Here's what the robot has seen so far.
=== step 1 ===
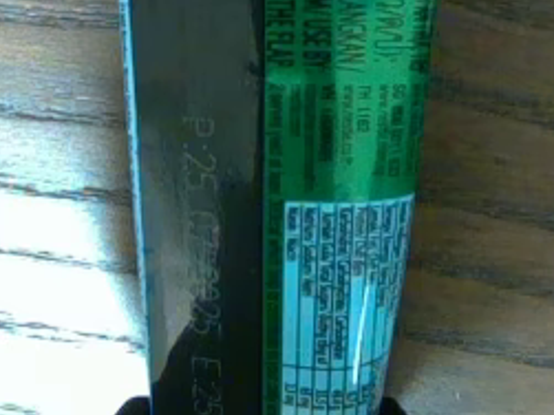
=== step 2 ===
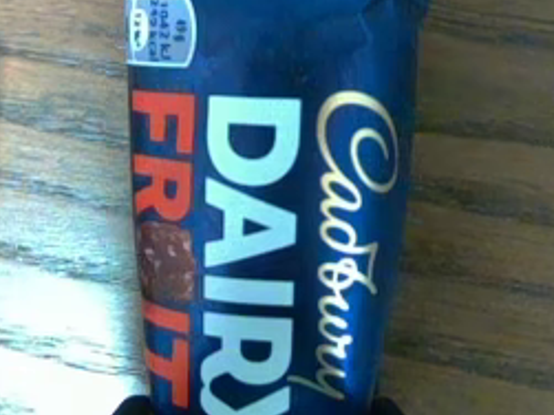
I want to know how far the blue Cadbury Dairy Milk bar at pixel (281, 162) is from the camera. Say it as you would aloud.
seven centimetres

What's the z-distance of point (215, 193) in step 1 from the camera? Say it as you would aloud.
six centimetres

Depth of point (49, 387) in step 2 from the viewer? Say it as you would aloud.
ten centimetres

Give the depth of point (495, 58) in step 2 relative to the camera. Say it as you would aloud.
nine centimetres

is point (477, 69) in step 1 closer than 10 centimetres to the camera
yes

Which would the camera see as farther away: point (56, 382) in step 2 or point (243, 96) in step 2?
point (56, 382) in step 2

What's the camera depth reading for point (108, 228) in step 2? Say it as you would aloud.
ten centimetres

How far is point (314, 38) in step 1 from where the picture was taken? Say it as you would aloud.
six centimetres

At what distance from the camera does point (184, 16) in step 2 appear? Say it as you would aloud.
seven centimetres

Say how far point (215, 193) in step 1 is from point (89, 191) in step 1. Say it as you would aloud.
three centimetres

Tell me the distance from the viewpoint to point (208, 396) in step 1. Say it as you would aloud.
seven centimetres

